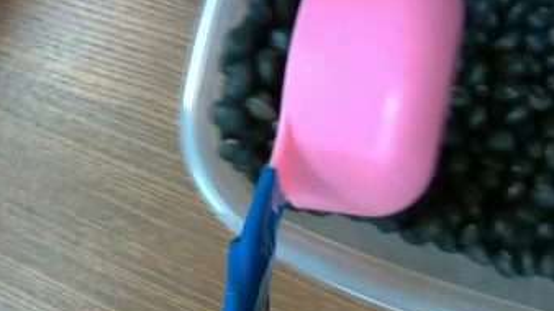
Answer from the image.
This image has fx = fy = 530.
<question>What depth does the camera see pixel (504, 35) at?</question>
<answer>Pixel (504, 35) sits 0.184 metres from the camera.</answer>
<question>Tell me if pixel (466, 202) is nearer to the camera than 0.25 metres.</question>
<answer>yes</answer>
<question>Straight-line distance, pixel (472, 135) to pixel (466, 112)?</question>
<answer>In the real scene, pixel (472, 135) and pixel (466, 112) are separated by 0.008 metres, point to point.</answer>
